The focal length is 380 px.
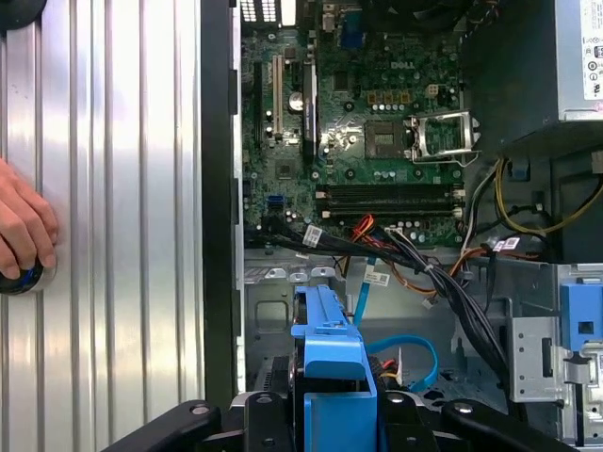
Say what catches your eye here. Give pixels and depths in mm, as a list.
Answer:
- small dark round knob (19,282): 388 mm

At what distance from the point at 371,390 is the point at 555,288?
0.752ft

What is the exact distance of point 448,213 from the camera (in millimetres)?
404

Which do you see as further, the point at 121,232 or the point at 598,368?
the point at 121,232

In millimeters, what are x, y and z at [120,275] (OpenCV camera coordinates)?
(-204, 52, 425)

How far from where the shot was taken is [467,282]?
381mm

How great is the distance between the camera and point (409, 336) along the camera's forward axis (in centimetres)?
40.5

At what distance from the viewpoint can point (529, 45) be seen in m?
0.306

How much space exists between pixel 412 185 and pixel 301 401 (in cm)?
33.1

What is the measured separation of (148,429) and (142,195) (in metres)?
0.369

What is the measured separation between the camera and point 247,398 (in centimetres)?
11.4

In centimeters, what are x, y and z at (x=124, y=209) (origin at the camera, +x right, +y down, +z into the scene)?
(-19.9, -2.4, 42.5)

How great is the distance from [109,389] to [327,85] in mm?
423

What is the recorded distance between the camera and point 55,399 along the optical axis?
0.419 metres

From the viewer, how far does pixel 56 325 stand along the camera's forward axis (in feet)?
1.383

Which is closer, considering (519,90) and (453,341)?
(519,90)

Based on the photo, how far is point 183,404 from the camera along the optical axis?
0.111 metres

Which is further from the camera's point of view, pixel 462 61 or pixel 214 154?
pixel 462 61
